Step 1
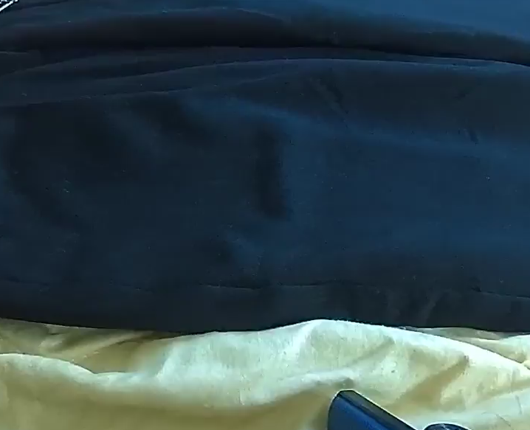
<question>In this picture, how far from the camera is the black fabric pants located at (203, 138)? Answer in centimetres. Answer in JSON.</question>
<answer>{"value_cm": 23.1}</answer>
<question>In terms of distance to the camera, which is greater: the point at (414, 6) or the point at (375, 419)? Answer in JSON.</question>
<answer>{"value": "point at (414, 6)"}</answer>
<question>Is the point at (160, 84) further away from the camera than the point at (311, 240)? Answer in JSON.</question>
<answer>{"value": true}</answer>
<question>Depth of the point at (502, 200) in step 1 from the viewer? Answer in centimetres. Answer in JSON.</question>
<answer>{"value_cm": 21.4}</answer>
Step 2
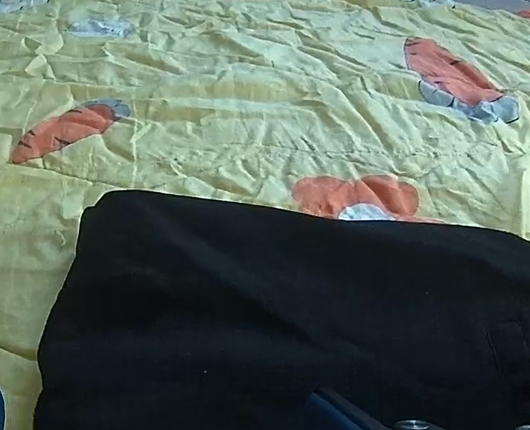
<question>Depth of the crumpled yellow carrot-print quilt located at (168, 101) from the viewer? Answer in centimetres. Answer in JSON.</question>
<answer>{"value_cm": 39.3}</answer>
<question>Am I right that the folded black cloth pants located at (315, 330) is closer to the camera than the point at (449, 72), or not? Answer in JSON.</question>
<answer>{"value": true}</answer>
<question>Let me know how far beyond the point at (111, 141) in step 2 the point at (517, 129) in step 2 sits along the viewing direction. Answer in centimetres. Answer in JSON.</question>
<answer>{"value_cm": 8.2}</answer>
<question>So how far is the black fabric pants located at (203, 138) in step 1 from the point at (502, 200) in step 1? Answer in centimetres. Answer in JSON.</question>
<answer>{"value_cm": 12.8}</answer>
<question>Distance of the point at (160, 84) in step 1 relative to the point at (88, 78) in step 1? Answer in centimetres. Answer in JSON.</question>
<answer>{"value_cm": 3.8}</answer>
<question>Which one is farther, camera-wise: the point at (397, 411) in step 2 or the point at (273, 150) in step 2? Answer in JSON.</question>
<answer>{"value": "point at (273, 150) in step 2"}</answer>
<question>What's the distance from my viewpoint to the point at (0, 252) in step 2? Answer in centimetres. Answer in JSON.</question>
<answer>{"value_cm": 25.0}</answer>
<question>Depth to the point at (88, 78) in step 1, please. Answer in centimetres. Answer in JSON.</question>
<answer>{"value_cm": 26.0}</answer>
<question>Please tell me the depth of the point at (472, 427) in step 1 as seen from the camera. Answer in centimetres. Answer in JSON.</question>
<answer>{"value_cm": 14.3}</answer>
